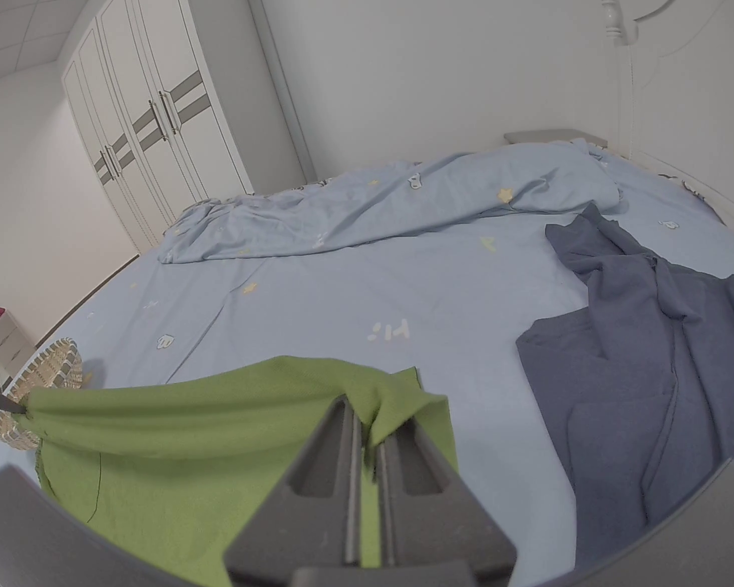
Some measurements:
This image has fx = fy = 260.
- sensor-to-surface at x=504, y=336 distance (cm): 26.2
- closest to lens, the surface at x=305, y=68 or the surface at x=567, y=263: surface at x=567, y=263
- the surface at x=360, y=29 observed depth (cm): 90.2
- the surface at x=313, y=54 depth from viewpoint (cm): 102.5
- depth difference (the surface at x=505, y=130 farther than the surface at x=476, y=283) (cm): 74.8
